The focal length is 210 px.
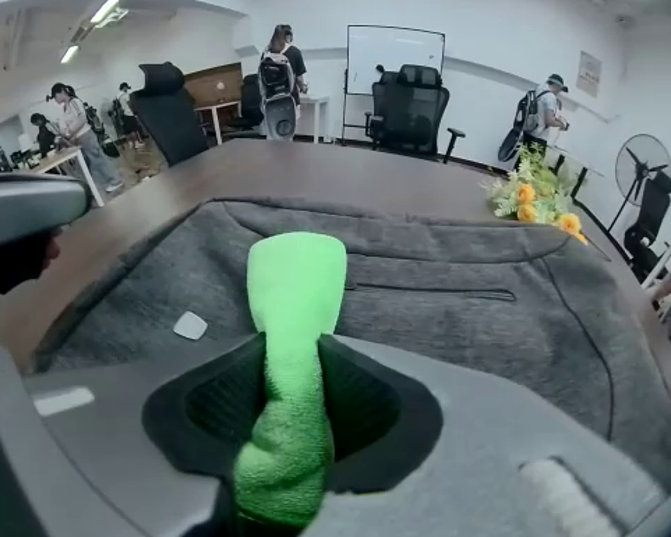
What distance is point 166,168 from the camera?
86.28 inches

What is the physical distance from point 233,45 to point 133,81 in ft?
10.658

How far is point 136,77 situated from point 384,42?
209.28 inches

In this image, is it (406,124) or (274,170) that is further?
(406,124)

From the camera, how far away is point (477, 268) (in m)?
0.163

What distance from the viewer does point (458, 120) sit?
2.387m

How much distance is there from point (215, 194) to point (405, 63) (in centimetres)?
293.2

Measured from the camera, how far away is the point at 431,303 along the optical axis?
14.3cm

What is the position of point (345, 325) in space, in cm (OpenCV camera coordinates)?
(0.7, 3.7, 13.9)

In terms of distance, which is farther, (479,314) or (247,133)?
(247,133)

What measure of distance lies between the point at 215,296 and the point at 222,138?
13.201 ft

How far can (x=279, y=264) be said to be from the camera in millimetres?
113

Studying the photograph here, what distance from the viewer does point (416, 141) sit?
1.503 m

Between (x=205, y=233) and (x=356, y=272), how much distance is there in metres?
0.139

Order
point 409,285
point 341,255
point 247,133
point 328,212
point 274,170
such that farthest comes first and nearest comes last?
1. point 247,133
2. point 274,170
3. point 328,212
4. point 409,285
5. point 341,255

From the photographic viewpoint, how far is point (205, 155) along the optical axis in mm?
476

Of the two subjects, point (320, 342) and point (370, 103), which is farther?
point (370, 103)

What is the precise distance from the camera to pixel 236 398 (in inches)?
3.17

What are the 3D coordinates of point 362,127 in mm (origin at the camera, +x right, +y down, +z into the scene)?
(433, -1930, 2558)

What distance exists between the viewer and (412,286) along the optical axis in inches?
6.23

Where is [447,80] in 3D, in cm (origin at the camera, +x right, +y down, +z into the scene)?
(161.6, -237.5, 203.3)

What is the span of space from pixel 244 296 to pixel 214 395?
0.090 metres

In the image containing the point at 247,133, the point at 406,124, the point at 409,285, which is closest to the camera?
the point at 409,285
